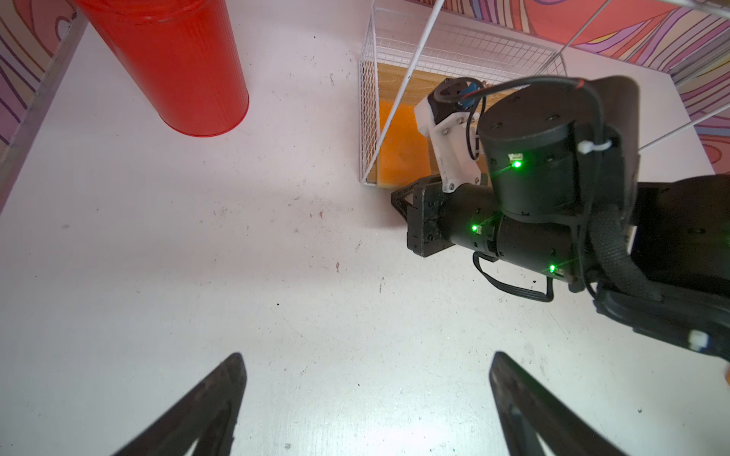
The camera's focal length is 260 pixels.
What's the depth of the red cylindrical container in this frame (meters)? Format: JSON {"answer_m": 0.219}
